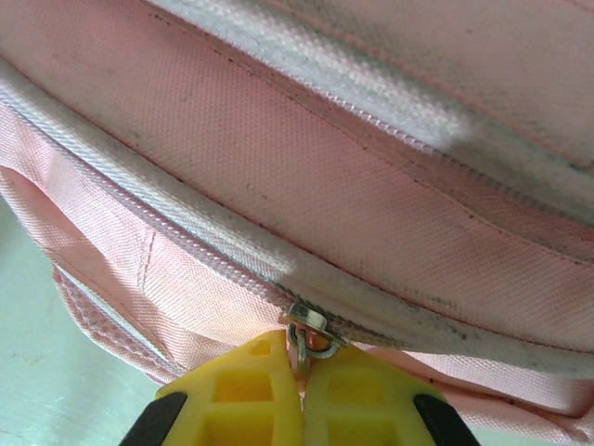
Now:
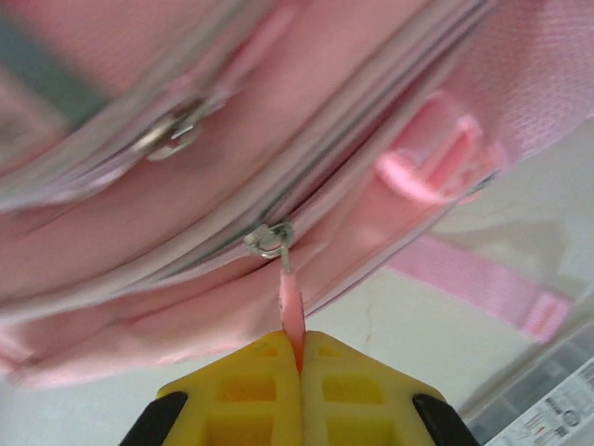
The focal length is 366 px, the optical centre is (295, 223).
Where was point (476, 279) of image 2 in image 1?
out of view
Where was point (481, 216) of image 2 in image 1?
out of view
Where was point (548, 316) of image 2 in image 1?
out of view
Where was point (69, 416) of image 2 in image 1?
hidden
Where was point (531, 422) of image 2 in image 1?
out of view
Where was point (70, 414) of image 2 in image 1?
hidden
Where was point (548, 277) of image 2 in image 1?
out of view
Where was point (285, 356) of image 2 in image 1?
on the gripper
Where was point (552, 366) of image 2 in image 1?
out of view
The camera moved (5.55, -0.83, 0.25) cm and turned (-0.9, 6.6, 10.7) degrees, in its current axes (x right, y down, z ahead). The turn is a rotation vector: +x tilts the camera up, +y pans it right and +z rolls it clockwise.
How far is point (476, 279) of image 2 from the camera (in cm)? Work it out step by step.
In image 1: out of view, so can't triangulate
Depth by eye: about 19.3 cm
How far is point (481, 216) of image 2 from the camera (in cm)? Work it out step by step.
In image 1: out of view, so can't triangulate
Depth by eye: about 19.1 cm
